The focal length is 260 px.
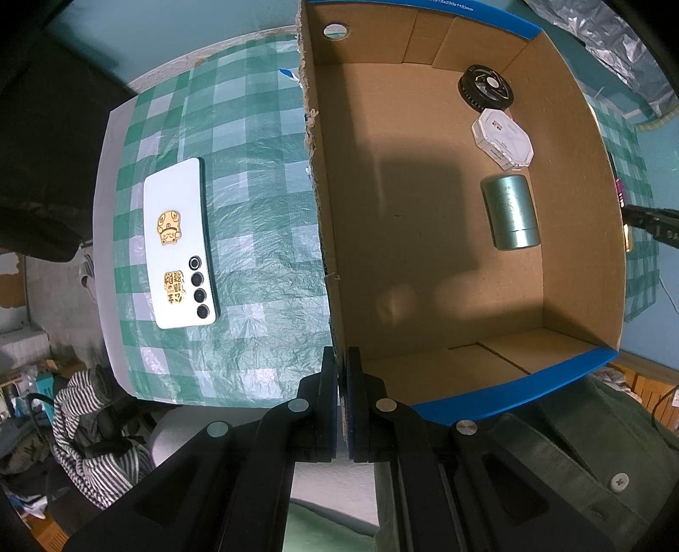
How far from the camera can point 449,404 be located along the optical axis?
122mm

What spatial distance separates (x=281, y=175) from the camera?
0.682 ft

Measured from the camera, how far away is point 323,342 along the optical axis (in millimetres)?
220

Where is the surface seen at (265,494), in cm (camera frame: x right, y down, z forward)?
(-1.6, 4.7, 4.3)

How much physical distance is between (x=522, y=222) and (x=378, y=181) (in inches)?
5.08

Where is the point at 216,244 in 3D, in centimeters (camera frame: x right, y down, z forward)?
(-10.8, -3.7, 21.3)

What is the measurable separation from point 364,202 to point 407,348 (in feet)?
0.43

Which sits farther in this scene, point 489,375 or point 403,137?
point 403,137

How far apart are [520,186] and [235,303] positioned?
26.8cm

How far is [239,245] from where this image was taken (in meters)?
0.21

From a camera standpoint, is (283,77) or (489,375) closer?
(489,375)

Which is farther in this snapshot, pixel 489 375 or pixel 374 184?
pixel 374 184

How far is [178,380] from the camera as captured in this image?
223 millimetres

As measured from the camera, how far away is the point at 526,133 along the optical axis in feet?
0.61

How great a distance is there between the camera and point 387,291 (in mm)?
214

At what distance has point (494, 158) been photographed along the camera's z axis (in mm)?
199

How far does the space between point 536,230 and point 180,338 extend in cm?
34.7

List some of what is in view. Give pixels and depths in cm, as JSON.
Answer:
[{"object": "phone", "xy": [180, 242], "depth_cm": 20.7}, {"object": "box", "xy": [467, 221], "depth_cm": 20.9}, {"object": "checked counter", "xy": [255, 212], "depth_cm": 21.1}]
